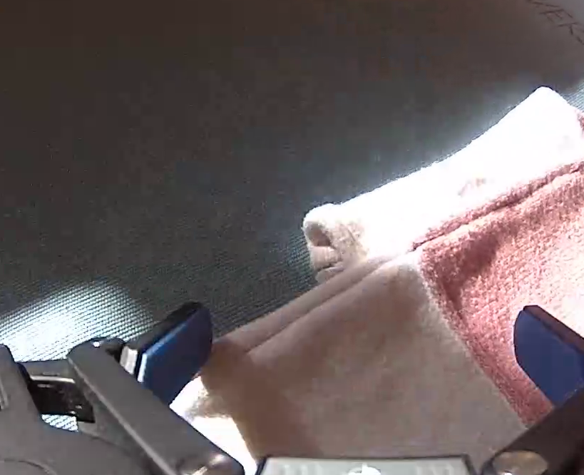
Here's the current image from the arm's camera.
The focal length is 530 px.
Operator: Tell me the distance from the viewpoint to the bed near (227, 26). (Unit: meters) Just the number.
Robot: 0.261
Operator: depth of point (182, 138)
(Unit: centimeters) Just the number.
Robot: 21.8
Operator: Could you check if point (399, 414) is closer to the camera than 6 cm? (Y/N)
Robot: N.
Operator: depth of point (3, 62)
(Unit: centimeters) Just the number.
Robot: 23.1
